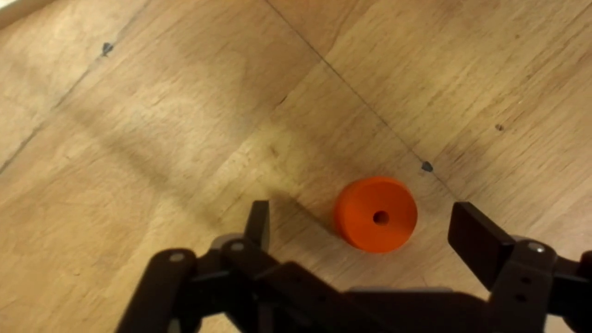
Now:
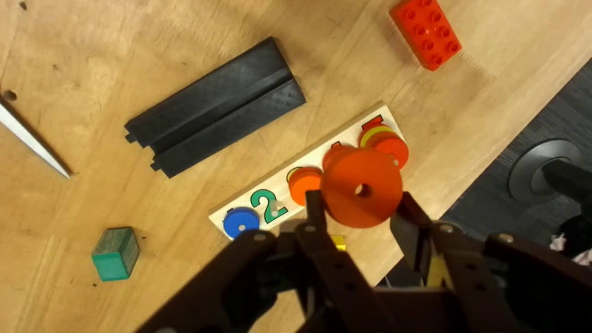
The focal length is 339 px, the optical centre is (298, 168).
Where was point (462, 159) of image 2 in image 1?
out of view
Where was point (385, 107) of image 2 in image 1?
out of view
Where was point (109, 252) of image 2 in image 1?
out of view
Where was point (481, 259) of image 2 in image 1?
on the gripper
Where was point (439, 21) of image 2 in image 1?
out of view
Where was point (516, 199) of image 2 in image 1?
out of view
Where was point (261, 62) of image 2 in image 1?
out of view
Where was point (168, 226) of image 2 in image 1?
out of view
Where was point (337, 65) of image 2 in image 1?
out of view
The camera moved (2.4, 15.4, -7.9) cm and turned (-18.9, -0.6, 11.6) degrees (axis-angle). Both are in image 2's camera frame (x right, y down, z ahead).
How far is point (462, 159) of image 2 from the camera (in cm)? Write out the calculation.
Same point in image 1: out of view, so can't triangulate
Estimated depth ≈ 37.3 cm
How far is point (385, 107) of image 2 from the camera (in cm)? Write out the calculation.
Same point in image 1: out of view, so can't triangulate
Estimated depth ≈ 32.2 cm
